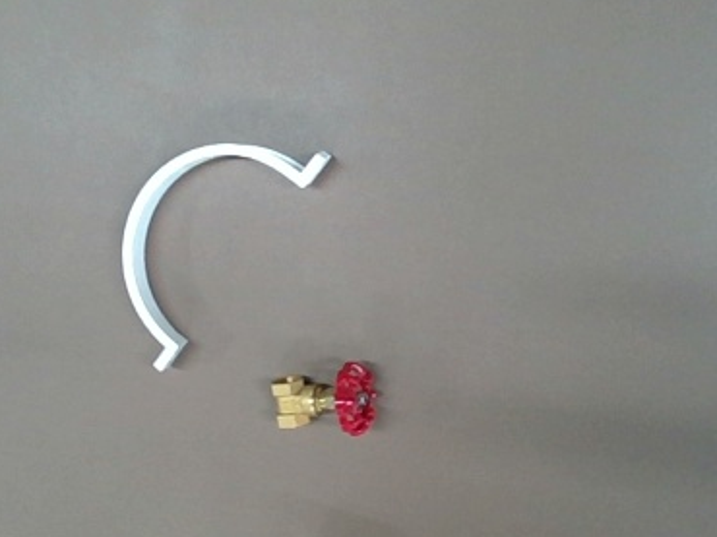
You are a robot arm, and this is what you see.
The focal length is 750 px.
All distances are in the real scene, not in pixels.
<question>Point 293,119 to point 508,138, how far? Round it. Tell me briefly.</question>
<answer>The distance is about 15 cm.</answer>
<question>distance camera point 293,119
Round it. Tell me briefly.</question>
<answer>Depth: 54 cm.</answer>
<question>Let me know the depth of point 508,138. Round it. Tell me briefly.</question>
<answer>Roughly 53 cm.</answer>
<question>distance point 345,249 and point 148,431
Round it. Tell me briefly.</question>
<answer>The distance is about 21 cm.</answer>
